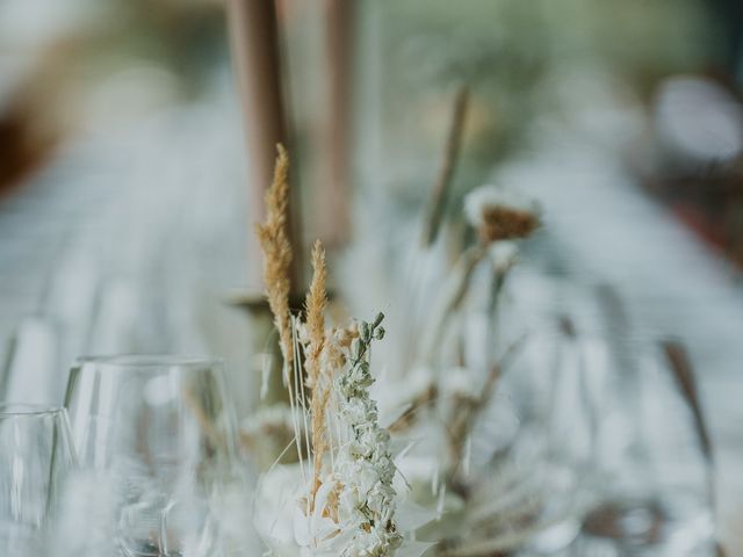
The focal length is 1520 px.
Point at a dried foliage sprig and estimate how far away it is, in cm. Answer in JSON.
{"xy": [314, 361], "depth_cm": 58.8}
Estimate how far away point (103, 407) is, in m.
0.65
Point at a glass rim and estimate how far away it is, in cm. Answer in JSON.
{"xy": [149, 361], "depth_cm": 66.6}
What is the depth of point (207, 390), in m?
0.67
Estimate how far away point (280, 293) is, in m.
0.61
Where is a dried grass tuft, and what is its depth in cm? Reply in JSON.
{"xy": [279, 253], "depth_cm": 61.1}
